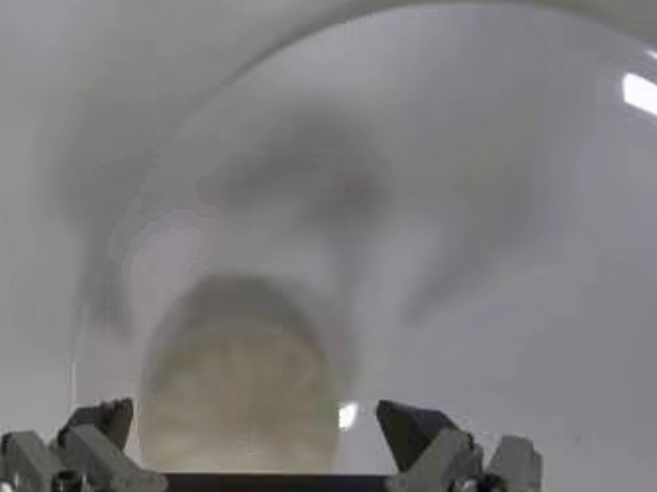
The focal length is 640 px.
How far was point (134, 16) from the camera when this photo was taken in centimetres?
27.3

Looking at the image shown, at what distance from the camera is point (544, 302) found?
0.959ft

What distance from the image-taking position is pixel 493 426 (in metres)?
0.288

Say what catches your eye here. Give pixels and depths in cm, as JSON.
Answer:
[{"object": "baozi", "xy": [244, 369], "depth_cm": 26.9}]

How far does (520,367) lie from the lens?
0.954 feet

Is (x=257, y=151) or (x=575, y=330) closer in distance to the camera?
(x=257, y=151)

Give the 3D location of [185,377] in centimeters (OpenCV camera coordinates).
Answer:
(-6.1, 5.5, 26.4)

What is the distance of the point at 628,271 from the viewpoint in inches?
11.70

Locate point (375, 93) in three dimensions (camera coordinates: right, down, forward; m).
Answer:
(0.018, -0.063, 0.273)

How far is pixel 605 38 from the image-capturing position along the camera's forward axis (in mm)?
283

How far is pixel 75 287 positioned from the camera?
0.870 feet

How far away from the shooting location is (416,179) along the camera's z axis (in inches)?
11.10

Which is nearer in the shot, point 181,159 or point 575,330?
point 181,159

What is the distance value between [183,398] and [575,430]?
0.169m

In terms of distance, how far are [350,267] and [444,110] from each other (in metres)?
0.076

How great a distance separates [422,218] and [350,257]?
3.5 cm

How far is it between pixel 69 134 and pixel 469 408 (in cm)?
21.0
